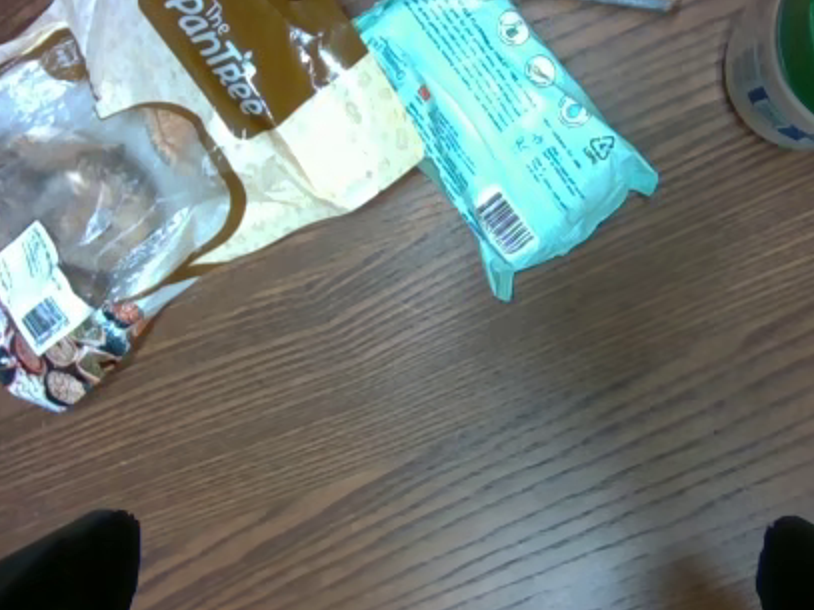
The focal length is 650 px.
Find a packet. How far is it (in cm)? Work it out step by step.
Location: (535, 171)
Edges: (423, 166), (559, 65)
Size in the image = sqrt((559 - 423)^2 + (166 - 65)^2) = 169 px
True size ≈ 6.3 cm
Depth = focal length * true size / size in the image = 650 * 6.3 / 169 = 24.2 cm
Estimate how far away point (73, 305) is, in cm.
27.8
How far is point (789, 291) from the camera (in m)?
0.268
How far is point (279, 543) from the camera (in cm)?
31.9
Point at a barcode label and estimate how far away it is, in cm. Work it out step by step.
Location: (505, 225)
Edges: (486, 203), (522, 248)
Size in the image = sqrt((522 - 486)^2 + (248 - 203)^2) = 58 px
True size ≈ 2.3 cm
Depth = focal length * true size / size in the image = 650 * 2.3 / 58 = 25.8 cm
